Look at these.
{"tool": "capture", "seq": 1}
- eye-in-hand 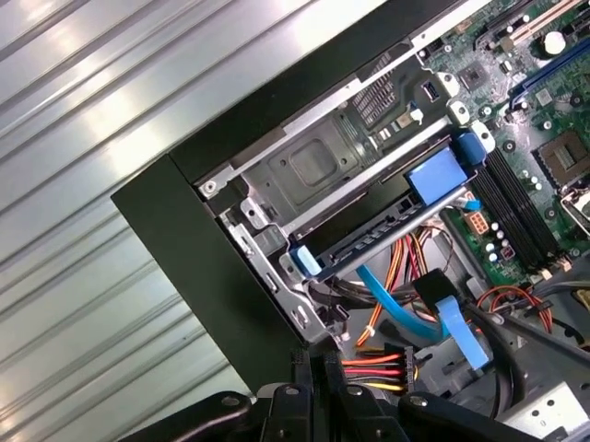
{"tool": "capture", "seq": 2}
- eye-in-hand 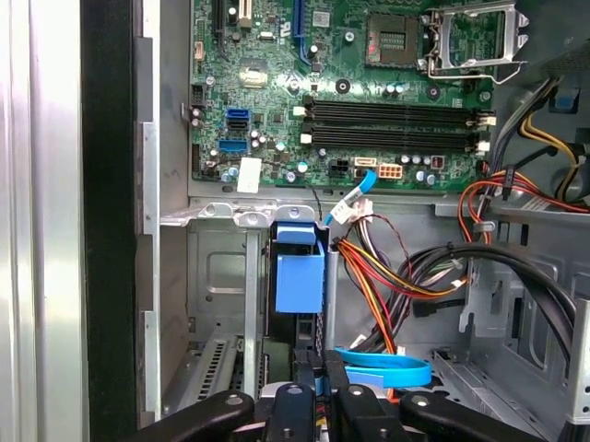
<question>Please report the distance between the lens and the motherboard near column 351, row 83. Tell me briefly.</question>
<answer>Close to 29.5 cm.</answer>
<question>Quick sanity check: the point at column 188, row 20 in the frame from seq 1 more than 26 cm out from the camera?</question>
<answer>Yes</answer>
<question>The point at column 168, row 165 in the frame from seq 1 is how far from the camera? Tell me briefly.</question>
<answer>17.6 cm, roughly.</answer>
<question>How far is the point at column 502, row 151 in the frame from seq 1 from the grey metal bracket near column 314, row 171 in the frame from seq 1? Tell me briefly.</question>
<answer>Close to 17.8 cm.</answer>
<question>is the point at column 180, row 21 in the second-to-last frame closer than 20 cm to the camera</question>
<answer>No</answer>
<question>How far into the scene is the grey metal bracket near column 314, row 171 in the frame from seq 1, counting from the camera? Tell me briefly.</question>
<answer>Its depth is about 34.9 cm.</answer>
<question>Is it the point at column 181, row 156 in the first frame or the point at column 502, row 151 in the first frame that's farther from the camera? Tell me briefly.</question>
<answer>Farther: the point at column 502, row 151 in the first frame</answer>
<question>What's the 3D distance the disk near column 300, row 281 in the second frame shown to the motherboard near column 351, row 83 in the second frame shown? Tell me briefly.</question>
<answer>My estimate is 19.7 cm.</answer>
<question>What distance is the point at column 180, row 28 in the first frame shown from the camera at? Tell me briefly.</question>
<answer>Depth: 34.2 cm.</answer>
